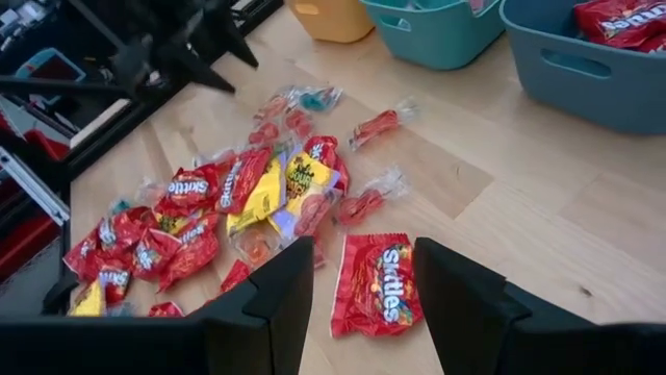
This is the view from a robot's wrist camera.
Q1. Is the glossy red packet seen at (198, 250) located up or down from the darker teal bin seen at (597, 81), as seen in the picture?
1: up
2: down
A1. 2

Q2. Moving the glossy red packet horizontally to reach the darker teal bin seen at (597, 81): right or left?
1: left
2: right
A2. 2

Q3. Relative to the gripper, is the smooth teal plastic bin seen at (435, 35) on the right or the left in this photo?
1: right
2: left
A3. 1

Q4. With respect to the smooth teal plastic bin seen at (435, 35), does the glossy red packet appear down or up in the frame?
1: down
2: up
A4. 1

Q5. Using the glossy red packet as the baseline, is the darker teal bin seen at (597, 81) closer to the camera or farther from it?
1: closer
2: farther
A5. 1

